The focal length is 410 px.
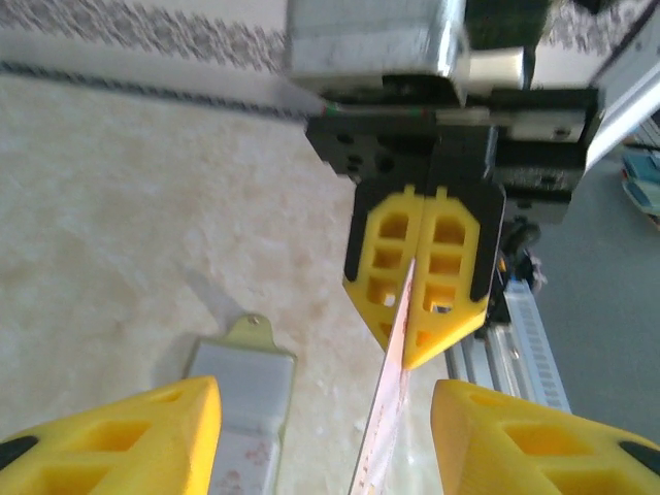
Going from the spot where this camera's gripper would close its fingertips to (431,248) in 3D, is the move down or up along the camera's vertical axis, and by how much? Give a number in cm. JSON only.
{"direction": "up", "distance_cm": 3.5}

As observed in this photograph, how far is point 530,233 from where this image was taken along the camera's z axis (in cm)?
43.6

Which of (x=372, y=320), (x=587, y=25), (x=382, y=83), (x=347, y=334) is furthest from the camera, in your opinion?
(x=587, y=25)

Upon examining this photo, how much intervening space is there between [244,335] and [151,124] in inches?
14.70

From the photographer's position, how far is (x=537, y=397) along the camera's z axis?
45.8 cm

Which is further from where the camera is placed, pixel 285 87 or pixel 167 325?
pixel 285 87

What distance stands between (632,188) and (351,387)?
2.051 ft

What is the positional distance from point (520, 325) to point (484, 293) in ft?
1.426

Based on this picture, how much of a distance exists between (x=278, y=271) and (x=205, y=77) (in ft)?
1.321

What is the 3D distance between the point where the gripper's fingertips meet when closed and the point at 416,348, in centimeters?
5.9

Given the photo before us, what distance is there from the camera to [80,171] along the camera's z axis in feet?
1.734

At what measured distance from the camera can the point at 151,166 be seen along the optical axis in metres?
0.557

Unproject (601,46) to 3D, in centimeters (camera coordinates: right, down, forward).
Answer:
(44.1, -32.3, 63.5)

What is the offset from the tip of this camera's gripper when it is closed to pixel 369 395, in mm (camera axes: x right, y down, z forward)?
(48, 117, 330)

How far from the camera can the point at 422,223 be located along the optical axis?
14.1cm

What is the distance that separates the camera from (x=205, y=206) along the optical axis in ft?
1.749

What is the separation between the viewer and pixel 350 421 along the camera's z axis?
0.405m

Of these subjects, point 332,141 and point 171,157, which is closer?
point 332,141

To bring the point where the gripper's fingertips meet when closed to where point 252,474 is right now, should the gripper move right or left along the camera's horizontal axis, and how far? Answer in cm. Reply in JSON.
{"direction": "left", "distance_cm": 6.3}

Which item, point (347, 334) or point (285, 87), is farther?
point (285, 87)

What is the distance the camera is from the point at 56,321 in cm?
40.9

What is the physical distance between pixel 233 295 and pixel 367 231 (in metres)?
0.341

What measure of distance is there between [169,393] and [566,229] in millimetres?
697

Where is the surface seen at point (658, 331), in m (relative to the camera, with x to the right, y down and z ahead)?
(0.456, 0.110, 0.546)

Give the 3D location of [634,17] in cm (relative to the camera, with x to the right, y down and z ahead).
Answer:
(46.4, -34.8, 59.9)

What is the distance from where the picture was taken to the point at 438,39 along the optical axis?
3.30 inches

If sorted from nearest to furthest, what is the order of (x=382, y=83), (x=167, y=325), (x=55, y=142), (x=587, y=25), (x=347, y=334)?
(x=382, y=83)
(x=167, y=325)
(x=347, y=334)
(x=55, y=142)
(x=587, y=25)
